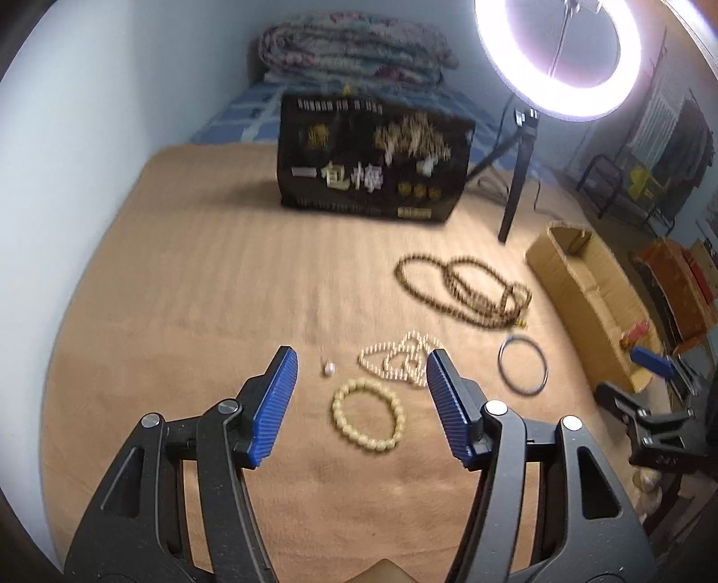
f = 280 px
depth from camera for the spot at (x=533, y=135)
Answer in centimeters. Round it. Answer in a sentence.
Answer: Seen from the camera, the spot at (x=533, y=135) lies at a depth of 30 centimeters.
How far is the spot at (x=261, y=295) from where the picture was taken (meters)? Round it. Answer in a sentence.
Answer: The range from the camera to the spot at (x=261, y=295) is 0.26 meters.
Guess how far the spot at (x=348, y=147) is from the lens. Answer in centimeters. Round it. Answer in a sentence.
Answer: The camera is separated from the spot at (x=348, y=147) by 30 centimeters.
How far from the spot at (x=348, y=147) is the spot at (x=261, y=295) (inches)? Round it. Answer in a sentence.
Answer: Measured in 3D, the distance from the spot at (x=261, y=295) to the spot at (x=348, y=147) is 8 inches.
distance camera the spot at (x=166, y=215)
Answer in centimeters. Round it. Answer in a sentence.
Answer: Along the camera's viewing axis, the spot at (x=166, y=215) is 31 centimeters out.
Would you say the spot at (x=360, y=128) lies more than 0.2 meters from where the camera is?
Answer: yes
